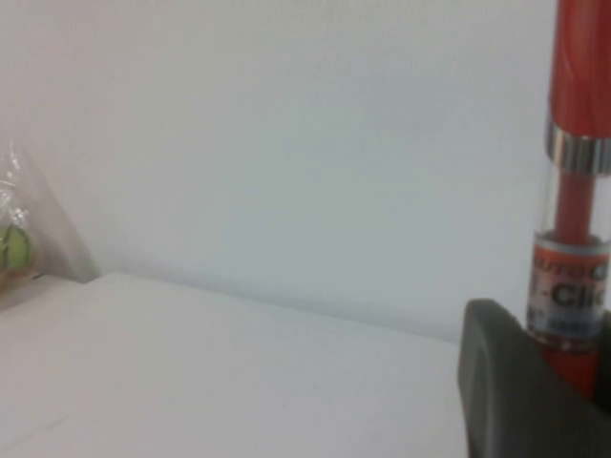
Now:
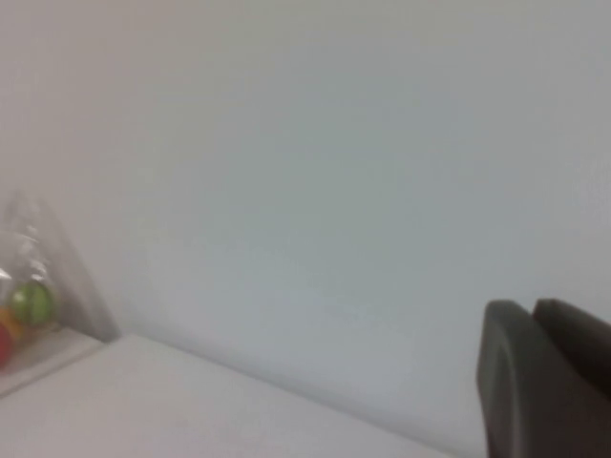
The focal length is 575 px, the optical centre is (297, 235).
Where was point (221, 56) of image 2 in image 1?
out of view
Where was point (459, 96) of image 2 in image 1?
out of view
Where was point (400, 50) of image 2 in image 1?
out of view
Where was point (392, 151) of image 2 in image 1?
out of view
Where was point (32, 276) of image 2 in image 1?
[7, 224]
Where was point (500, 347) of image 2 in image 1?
on the gripper
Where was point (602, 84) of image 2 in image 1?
out of view
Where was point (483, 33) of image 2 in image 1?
out of view
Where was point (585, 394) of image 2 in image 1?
on the gripper
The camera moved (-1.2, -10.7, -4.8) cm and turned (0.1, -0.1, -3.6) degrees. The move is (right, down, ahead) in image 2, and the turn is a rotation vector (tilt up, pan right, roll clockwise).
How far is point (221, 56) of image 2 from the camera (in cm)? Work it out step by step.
Match in image 1: out of view, so can't triangulate
Estimated depth ≈ 50.0 cm
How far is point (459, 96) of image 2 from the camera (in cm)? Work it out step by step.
Match in image 1: out of view, so can't triangulate
Estimated depth ≈ 37.6 cm
